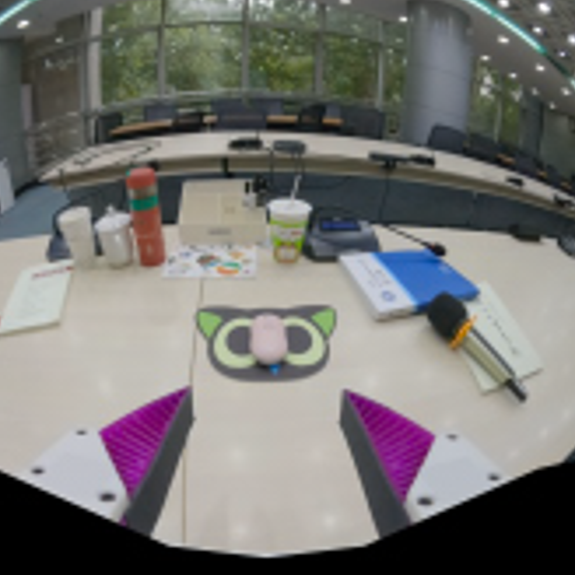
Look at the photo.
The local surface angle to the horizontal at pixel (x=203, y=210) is 34°.
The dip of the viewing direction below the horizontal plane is 37°.
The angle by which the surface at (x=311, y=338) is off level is 0°.
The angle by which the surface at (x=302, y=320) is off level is 0°.
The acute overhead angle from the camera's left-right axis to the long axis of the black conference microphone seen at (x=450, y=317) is 51°.
